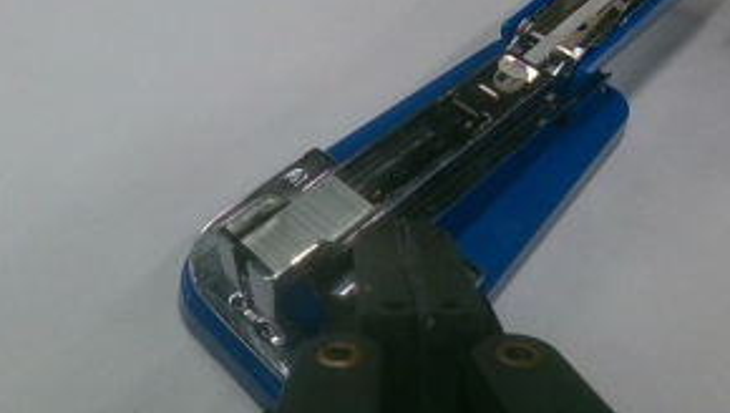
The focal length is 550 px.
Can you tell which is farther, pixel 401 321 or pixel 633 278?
pixel 633 278

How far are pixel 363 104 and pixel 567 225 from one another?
70 millimetres

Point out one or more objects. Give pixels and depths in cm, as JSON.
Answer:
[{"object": "stapler", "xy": [492, 147], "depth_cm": 13.0}]

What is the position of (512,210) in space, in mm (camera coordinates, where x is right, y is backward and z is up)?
(36, -137, -1)

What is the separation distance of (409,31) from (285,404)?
0.160 meters

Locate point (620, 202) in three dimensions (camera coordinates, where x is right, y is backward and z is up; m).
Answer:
(0.071, -0.154, 0.001)

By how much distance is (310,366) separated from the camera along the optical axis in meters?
0.068

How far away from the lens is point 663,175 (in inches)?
6.37

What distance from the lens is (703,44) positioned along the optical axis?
201mm

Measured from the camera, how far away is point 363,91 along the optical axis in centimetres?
17.5

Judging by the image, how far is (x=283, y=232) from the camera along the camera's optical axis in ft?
0.323

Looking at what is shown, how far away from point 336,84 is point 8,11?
119 millimetres

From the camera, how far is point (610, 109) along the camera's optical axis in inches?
6.31

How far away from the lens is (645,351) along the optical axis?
12.8 cm

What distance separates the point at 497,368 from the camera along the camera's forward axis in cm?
6.7

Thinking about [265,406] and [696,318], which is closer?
[265,406]

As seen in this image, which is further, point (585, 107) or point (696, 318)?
point (585, 107)

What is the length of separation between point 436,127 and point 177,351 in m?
0.077
